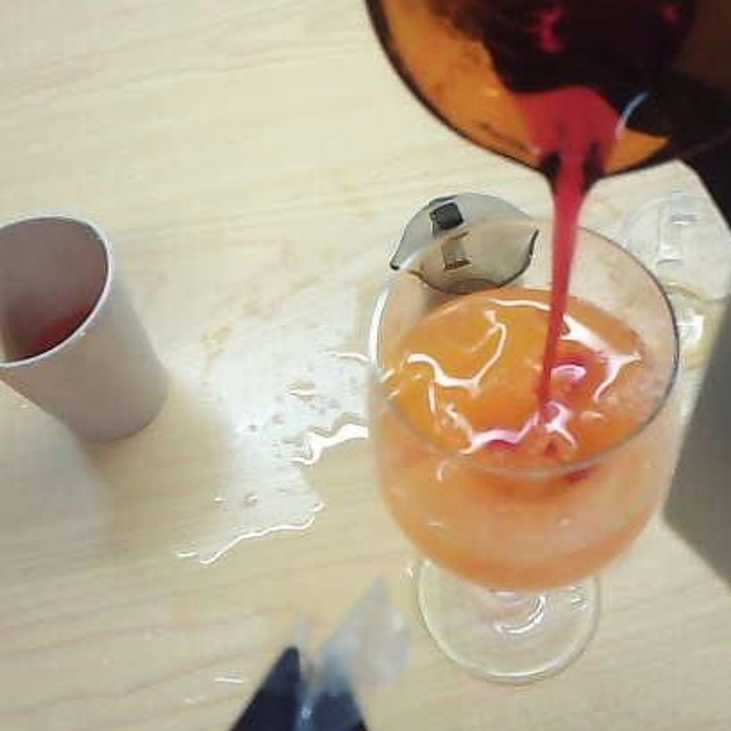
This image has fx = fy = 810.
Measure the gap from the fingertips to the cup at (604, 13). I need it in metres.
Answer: 0.090 m
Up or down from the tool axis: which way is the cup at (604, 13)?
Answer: up
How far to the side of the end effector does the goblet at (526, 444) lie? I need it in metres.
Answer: right 0.041 m
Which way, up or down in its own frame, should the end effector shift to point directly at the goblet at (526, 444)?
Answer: down
